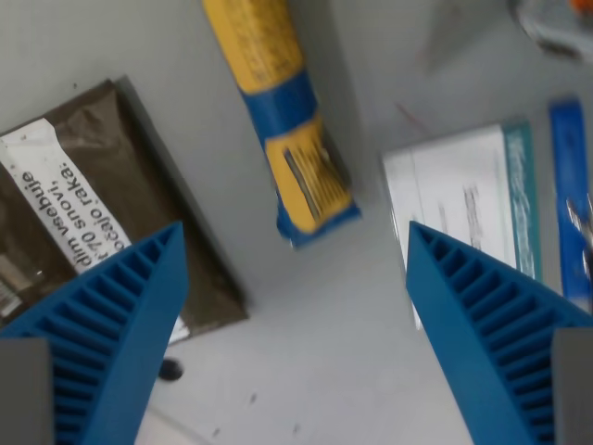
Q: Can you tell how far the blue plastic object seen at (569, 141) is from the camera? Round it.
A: 11in
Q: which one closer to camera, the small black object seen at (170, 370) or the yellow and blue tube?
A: the yellow and blue tube
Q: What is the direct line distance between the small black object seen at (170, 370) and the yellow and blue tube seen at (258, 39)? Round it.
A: 8in
